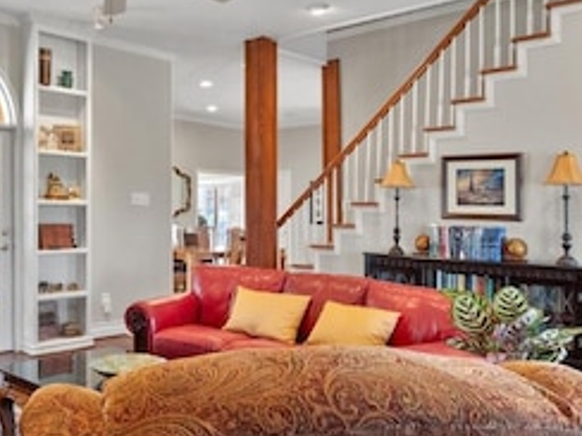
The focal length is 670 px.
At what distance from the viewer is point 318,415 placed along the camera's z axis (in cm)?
92

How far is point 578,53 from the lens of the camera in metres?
4.73

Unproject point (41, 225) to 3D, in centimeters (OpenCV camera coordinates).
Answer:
(-223, 6, 572)

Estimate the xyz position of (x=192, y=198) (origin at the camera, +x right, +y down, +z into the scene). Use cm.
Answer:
(-177, -33, 1153)

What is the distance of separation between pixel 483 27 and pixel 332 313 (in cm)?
271

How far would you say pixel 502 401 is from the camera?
3.38 feet

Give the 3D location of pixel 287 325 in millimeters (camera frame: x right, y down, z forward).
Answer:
(-48, 646, 4107)

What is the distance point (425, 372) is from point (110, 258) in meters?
5.65

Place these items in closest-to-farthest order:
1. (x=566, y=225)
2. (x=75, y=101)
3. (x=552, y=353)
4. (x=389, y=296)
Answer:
1. (x=552, y=353)
2. (x=389, y=296)
3. (x=566, y=225)
4. (x=75, y=101)

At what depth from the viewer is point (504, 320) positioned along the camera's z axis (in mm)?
2418

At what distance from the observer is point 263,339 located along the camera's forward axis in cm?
412

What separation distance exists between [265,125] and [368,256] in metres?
1.62

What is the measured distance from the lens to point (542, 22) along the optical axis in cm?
516

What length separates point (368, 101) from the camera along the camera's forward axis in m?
6.65

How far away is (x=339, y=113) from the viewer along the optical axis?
22.7 ft

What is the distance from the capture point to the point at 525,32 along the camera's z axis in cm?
535

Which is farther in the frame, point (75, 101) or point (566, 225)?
point (75, 101)

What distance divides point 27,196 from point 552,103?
162 inches

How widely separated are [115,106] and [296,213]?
2018 mm

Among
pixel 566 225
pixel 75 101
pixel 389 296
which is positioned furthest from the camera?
pixel 75 101

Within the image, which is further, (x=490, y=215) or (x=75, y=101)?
(x=75, y=101)

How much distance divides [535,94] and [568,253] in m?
1.12

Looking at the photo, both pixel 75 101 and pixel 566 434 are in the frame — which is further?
pixel 75 101
